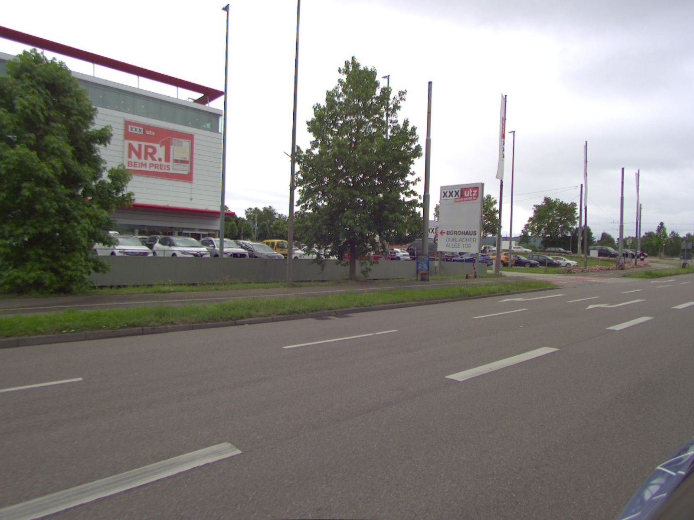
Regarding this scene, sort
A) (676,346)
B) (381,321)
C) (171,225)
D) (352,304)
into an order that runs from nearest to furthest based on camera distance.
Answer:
(676,346) → (381,321) → (352,304) → (171,225)

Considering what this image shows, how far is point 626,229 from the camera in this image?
4400 cm

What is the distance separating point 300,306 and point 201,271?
1183 centimetres

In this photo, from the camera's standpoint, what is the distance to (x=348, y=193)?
18.8 metres

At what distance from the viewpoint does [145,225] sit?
69.0 m

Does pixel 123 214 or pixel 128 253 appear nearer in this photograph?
pixel 128 253

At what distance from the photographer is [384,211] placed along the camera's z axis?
18221 mm

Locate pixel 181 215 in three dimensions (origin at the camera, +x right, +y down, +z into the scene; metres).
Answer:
(-28.66, -7.43, 72.85)

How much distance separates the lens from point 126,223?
6684cm

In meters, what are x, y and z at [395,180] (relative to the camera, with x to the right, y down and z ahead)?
(2.38, -3.81, 21.43)

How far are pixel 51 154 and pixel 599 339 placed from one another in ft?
43.8

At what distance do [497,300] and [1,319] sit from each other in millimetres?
14161

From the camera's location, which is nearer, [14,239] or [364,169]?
[14,239]

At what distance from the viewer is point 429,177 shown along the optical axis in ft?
71.6

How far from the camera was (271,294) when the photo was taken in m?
14.2

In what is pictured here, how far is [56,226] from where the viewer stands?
13.3 m

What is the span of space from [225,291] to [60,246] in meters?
5.02

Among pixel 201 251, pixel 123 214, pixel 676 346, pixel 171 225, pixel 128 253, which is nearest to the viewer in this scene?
pixel 676 346

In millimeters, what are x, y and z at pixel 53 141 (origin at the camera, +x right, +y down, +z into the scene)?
(-7473, -2905, 10545)

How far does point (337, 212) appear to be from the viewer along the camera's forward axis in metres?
19.6

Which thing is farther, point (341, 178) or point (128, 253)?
point (128, 253)

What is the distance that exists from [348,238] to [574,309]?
11.1 metres

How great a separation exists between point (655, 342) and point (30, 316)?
1144 centimetres
